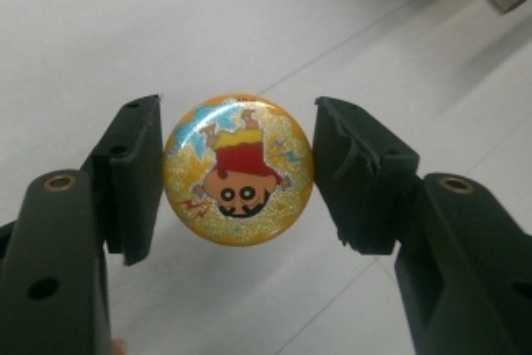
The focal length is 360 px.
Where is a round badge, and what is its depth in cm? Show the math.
Position in the image: (236, 154)
Edge pixels: (238, 95), (238, 244)
Size in pixels = 244 - 95 = 149 px
True size ≈ 4.0 cm
Depth = focal length × true size / size in pixels = 360 × 4.0 / 149 = 9.7 cm
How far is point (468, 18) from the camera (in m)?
0.21
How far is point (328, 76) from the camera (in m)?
0.19
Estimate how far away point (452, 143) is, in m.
0.18
